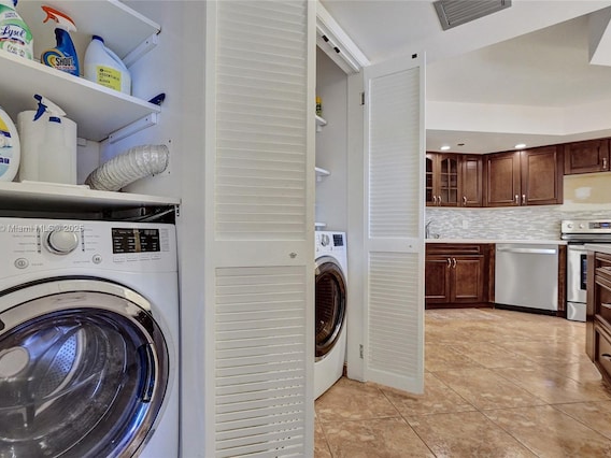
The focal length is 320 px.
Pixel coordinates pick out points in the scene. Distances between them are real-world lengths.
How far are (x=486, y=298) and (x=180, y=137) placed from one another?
4460 millimetres

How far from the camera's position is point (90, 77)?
43.1 inches

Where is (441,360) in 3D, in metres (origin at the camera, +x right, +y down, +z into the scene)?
(1.01, 0.98, 2.41)

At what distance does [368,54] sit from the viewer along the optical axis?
81.6 inches

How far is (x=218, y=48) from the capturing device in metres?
0.94

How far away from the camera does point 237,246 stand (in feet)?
3.15

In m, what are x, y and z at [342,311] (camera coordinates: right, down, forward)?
(0.23, 0.53, 2.05)

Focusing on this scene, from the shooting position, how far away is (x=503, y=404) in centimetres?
179

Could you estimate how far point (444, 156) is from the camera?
4.59 meters

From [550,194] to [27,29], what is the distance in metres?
5.11

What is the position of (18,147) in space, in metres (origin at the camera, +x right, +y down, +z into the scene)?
(-0.79, -0.22, 0.84)

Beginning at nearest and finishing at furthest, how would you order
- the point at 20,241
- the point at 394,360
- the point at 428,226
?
the point at 20,241 < the point at 394,360 < the point at 428,226

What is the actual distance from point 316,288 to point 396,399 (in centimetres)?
76

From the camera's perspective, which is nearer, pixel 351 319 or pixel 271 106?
pixel 271 106

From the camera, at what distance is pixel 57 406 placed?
87 cm

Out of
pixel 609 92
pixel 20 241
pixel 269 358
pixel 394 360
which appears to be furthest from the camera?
pixel 609 92

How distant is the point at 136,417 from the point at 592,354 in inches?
110

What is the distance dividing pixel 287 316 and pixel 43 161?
35.5 inches

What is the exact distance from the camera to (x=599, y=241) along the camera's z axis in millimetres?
3786

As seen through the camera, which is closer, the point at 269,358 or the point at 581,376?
the point at 269,358

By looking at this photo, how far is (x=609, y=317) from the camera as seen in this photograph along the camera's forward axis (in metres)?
1.93

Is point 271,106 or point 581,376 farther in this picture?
point 581,376

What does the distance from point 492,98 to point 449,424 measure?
338 centimetres
